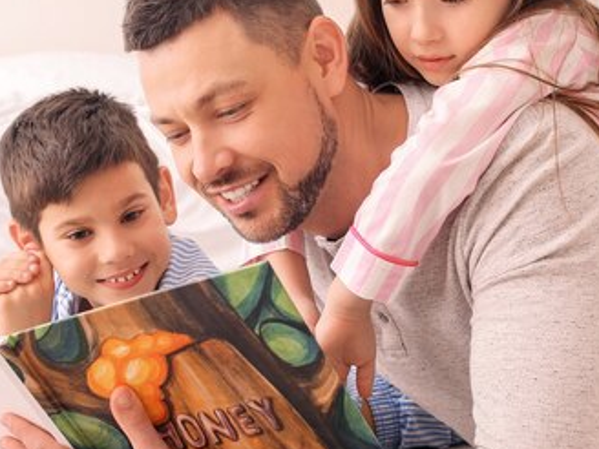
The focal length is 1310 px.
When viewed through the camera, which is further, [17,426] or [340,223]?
[340,223]

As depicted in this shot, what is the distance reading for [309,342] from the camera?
3.34 feet

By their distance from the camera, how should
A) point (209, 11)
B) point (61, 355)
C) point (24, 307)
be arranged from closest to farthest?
point (61, 355)
point (209, 11)
point (24, 307)

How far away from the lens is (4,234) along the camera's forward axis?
8.36 ft

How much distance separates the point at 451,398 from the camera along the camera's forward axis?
4.70 feet

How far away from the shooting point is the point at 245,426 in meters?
1.07

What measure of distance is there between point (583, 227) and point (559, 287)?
6 cm

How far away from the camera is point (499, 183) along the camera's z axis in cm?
113

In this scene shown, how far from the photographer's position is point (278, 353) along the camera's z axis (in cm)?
101

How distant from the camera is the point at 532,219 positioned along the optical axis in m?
1.09

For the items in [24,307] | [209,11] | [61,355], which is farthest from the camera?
[24,307]

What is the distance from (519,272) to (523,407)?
11cm

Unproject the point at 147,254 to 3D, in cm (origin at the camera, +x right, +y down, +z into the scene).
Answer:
(-20, 4, 168)

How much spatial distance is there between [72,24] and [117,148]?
2.64 meters

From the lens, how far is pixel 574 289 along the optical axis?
106cm

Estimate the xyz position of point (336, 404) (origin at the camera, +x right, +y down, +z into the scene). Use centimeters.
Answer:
(3, 15, 106)

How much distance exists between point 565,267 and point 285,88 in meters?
0.32

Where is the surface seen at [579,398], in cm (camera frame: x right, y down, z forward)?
(22, 14, 105)

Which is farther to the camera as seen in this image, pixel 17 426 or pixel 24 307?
pixel 24 307

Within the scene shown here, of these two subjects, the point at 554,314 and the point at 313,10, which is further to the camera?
the point at 313,10

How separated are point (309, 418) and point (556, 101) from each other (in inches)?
14.2

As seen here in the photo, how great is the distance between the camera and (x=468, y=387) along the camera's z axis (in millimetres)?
1392

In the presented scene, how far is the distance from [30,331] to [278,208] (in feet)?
1.05
